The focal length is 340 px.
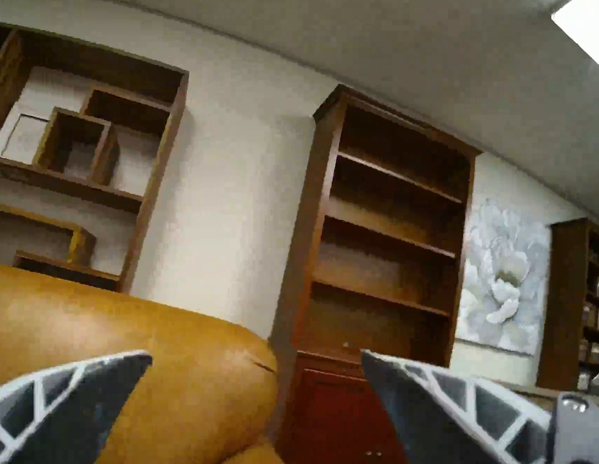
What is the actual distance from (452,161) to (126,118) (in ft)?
6.089

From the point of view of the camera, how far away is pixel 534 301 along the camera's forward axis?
2.490m

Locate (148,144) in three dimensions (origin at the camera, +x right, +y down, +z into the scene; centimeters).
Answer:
(-76.6, -46.9, 168.8)

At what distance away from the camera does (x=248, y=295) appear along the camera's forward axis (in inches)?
68.58

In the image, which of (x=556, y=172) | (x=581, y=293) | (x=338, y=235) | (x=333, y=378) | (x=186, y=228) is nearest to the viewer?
(x=333, y=378)

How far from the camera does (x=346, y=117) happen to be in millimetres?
1896

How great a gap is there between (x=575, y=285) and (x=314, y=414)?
90.04 inches

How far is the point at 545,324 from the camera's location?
2527mm

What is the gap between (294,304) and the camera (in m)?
1.556

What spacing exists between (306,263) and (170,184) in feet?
2.636

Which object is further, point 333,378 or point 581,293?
point 581,293

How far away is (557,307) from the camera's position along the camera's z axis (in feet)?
8.127

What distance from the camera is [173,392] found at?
562mm

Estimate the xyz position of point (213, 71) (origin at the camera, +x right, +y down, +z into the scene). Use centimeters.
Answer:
(-46.5, -91.3, 187.8)

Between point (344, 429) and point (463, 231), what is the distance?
1.233 metres

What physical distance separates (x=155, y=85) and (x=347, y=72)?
1135 mm

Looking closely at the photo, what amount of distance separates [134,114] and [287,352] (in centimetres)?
131.0

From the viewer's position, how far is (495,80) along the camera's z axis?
6.292ft

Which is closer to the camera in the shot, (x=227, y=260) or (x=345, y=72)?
(x=227, y=260)

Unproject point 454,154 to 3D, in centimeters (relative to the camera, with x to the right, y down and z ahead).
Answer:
(90.9, -45.9, 204.8)

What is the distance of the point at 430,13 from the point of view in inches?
62.68

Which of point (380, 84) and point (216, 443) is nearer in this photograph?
point (216, 443)

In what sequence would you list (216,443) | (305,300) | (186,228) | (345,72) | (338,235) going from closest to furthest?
(216,443)
(305,300)
(186,228)
(338,235)
(345,72)
